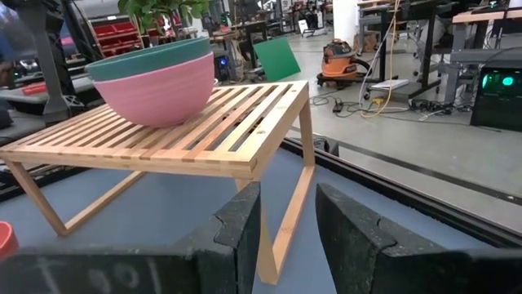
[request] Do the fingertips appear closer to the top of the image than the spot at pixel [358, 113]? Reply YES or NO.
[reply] NO.
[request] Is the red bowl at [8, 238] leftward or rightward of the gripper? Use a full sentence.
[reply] With respect to the fingers, the red bowl at [8, 238] is located on the left.
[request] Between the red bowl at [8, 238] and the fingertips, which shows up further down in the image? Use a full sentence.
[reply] In the image, the red bowl at [8, 238] appears further down.
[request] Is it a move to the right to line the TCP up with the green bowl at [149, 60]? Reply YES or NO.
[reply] NO
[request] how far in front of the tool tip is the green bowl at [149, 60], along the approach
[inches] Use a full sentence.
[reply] The fingertips would come level with the green bowl at [149, 60] after a forward move of 7.8 inches.
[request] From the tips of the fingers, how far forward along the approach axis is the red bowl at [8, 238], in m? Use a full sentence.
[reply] Along where the gripper points, the separation between its tips and the red bowl at [8, 238] is 0.186 meters.
